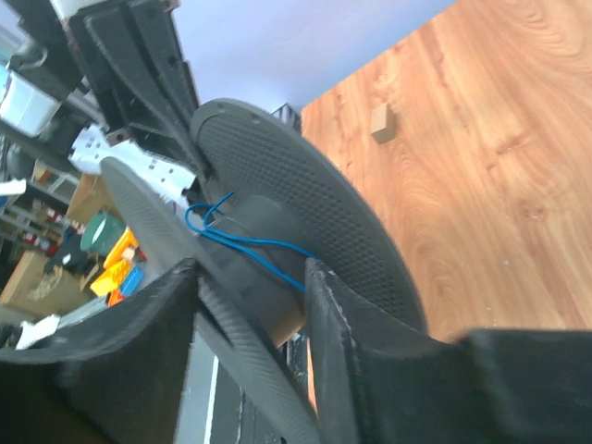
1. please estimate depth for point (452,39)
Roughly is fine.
about 60 cm
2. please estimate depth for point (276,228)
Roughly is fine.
about 21 cm
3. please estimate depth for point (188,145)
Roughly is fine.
about 26 cm
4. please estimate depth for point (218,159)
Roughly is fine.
about 24 cm
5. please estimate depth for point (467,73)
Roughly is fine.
about 54 cm
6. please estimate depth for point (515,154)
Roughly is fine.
about 44 cm
